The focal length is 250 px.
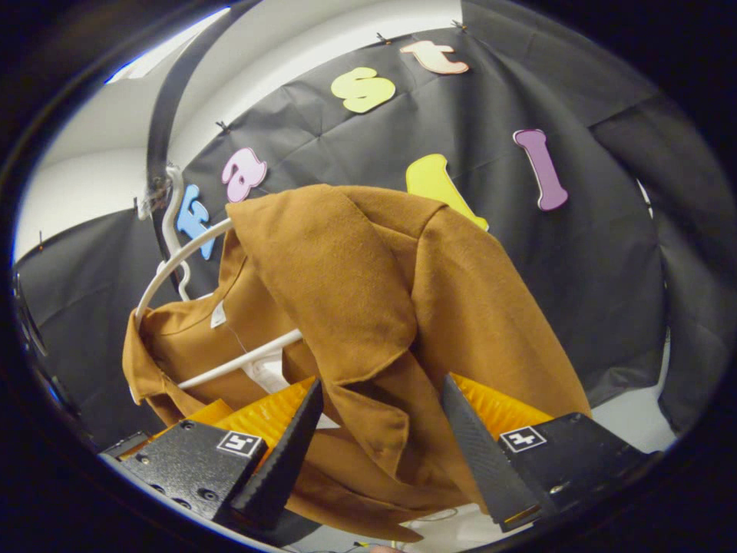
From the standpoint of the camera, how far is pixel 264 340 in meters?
0.149

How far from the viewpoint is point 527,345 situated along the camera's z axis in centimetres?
10.8

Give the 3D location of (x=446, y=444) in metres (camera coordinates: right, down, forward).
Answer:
(0.046, 0.115, 0.112)

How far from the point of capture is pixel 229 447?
0.053 meters

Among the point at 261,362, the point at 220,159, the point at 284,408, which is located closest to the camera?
the point at 284,408

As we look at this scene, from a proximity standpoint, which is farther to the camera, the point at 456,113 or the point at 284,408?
the point at 456,113

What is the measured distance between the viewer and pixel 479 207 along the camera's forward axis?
60.3cm

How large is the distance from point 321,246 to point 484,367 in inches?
4.31

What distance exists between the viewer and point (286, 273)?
11.3 cm

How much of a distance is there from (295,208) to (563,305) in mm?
845

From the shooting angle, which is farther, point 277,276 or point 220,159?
point 220,159

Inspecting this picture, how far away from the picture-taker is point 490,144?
556mm

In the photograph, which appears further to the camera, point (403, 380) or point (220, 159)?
point (220, 159)

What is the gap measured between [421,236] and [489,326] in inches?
2.45

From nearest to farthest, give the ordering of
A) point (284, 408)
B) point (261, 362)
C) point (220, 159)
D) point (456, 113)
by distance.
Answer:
point (284, 408)
point (261, 362)
point (456, 113)
point (220, 159)

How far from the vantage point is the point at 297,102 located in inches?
25.53

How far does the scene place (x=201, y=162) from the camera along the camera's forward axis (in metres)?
0.734

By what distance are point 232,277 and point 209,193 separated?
0.859 m

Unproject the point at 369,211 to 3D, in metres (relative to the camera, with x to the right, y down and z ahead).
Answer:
(0.000, -0.038, 0.124)

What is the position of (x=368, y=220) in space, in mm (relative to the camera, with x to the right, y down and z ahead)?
(0, -33, 123)

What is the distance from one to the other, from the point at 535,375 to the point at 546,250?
670 millimetres

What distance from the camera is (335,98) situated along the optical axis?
625mm
